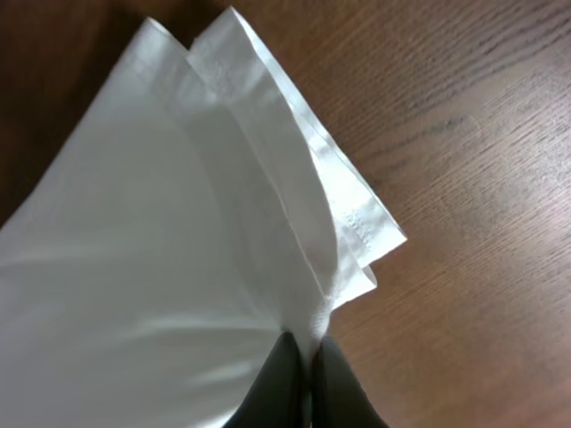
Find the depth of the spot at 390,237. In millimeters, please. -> It's about 215 mm away.
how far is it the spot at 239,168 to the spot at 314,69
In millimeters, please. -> Roughly 59 mm in a straight line.
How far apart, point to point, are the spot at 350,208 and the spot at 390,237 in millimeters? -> My estimate is 32 mm.
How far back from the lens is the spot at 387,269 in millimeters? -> It's roughly 228 mm from the lens.
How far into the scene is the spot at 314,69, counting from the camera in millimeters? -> It's 179 mm away.
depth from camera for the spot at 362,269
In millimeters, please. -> The spot at 362,269 sits about 222 mm away.
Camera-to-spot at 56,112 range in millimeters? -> It's 190 mm away.
